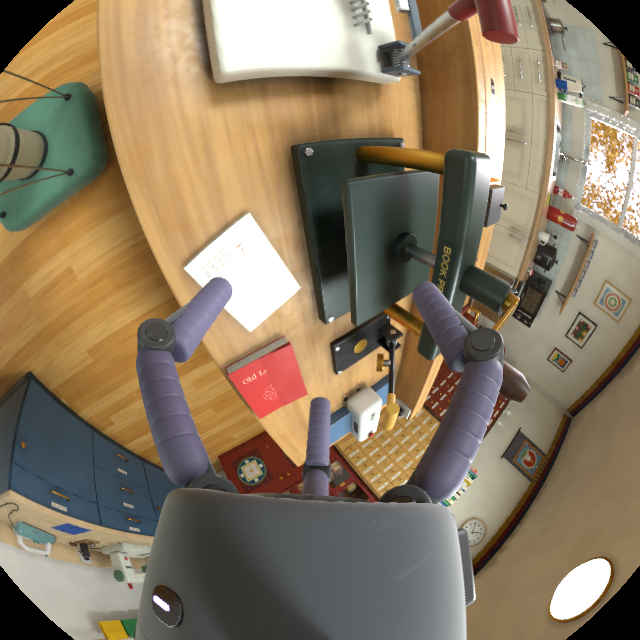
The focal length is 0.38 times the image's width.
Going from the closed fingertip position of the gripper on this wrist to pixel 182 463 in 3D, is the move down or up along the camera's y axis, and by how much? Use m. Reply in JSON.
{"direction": "down", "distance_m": 0.027}

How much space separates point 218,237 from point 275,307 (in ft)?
0.473

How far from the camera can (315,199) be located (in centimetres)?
29.1

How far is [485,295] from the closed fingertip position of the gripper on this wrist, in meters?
0.202

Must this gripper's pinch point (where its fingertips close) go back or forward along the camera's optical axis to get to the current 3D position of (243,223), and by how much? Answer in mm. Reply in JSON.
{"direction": "forward", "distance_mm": 143}

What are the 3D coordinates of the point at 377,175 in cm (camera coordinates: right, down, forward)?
(6.5, -16.4, 23.8)

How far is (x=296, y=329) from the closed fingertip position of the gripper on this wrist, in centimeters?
30.8

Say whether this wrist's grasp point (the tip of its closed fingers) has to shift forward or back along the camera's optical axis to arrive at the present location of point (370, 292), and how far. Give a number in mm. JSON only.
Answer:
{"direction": "forward", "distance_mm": 204}

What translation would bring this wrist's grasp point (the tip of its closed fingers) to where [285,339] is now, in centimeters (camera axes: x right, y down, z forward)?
(-6.1, 2.5, 29.0)

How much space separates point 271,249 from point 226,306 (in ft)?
0.329

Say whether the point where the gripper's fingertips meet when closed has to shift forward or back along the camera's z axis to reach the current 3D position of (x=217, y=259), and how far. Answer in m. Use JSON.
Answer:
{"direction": "forward", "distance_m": 0.149}

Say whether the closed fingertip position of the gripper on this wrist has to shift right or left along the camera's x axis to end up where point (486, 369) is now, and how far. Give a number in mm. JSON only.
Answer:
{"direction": "right", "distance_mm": 48}

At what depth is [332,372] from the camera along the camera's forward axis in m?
0.582

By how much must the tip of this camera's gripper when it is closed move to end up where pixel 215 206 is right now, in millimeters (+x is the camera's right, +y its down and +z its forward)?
(-124, -143, 118)

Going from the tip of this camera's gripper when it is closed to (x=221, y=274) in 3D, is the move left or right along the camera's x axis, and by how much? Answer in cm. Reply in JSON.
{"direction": "left", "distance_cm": 12.8}

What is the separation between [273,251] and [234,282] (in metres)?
0.067

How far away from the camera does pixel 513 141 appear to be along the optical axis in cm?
106.5

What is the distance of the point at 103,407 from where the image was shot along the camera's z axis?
1.043 metres

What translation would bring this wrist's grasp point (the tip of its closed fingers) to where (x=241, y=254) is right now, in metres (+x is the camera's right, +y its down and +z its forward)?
(-0.102, -0.093, 0.164)

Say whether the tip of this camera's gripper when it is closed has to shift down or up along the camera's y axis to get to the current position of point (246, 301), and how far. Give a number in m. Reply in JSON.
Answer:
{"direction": "up", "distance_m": 0.035}
